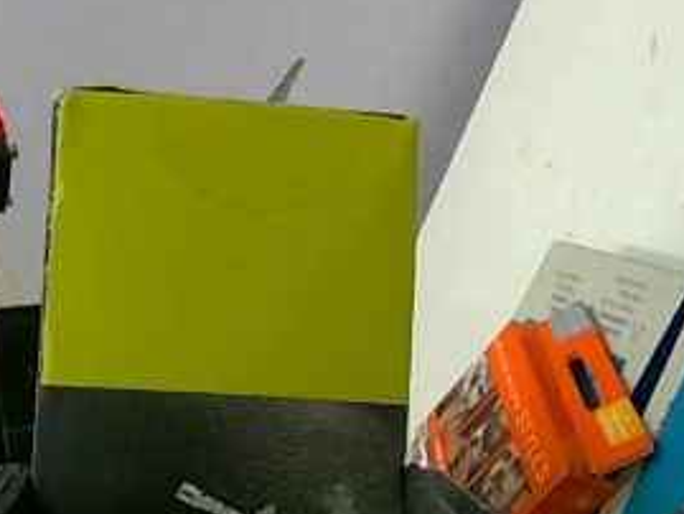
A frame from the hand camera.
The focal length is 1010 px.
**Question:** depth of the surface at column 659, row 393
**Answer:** Approximately 39.5 cm.

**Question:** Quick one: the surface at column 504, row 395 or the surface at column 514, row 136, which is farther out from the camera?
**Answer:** The surface at column 514, row 136.

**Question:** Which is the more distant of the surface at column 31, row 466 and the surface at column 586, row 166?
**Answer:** The surface at column 586, row 166.

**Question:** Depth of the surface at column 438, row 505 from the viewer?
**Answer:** Approximately 12.2 cm.

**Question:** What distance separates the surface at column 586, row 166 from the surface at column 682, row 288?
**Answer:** Approximately 18.7 cm.

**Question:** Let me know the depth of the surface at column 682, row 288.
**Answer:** Approximately 41.3 cm.

